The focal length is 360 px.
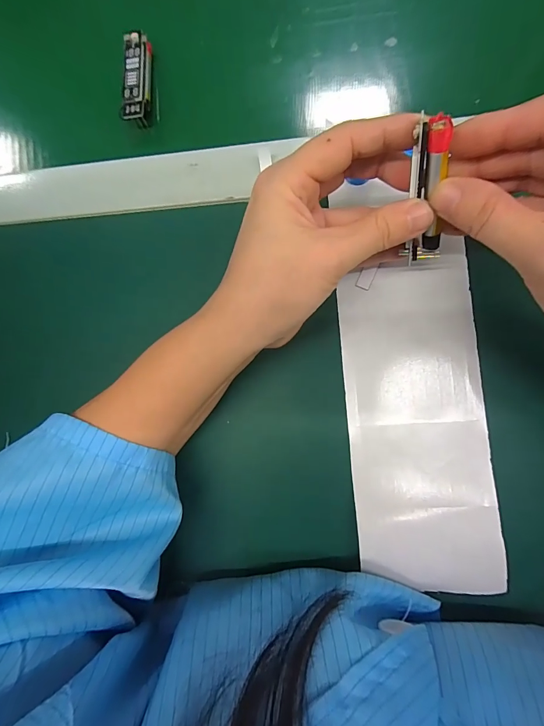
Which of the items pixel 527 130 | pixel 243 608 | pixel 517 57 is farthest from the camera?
pixel 517 57

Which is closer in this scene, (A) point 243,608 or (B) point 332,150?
(B) point 332,150

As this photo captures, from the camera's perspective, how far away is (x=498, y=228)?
143 mm

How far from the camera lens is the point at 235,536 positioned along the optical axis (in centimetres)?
23.2

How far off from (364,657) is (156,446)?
13.3 centimetres

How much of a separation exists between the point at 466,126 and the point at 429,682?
22.6cm

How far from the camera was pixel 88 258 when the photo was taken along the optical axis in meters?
0.433

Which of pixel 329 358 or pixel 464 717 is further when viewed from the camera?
pixel 329 358

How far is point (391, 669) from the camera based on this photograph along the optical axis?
5.77 inches

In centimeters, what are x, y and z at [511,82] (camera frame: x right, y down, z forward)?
(43.9, -51.3, 65.3)

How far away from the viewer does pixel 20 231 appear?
1.164 ft

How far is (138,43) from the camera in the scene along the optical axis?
26.0cm

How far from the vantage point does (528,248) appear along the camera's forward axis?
137 millimetres

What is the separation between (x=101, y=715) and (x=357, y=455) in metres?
0.163

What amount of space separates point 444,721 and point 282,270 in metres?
0.196

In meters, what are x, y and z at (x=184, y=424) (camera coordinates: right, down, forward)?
(-0.047, 0.033, 0.194)

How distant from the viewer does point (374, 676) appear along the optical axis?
0.145 metres

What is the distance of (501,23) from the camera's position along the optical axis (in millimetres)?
620

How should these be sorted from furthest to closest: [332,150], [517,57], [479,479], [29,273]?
[517,57], [29,273], [479,479], [332,150]

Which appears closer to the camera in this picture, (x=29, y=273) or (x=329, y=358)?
(x=329, y=358)

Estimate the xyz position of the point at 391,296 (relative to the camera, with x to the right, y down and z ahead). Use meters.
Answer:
(0.075, -0.042, 0.224)

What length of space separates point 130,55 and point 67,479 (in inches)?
11.44
